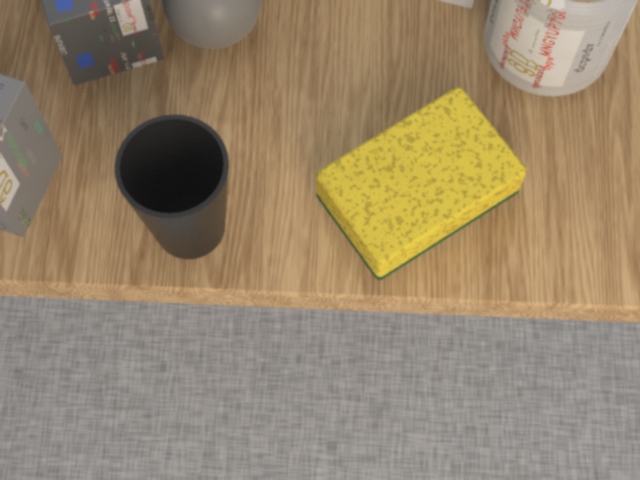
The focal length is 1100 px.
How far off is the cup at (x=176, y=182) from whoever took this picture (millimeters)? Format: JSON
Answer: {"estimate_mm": 702}
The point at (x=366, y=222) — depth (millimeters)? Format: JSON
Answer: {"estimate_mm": 681}
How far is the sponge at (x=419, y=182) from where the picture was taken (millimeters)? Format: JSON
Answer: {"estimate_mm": 690}
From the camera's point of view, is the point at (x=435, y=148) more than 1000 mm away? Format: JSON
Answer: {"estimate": false}
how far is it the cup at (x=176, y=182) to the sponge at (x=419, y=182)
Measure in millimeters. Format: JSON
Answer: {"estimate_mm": 155}
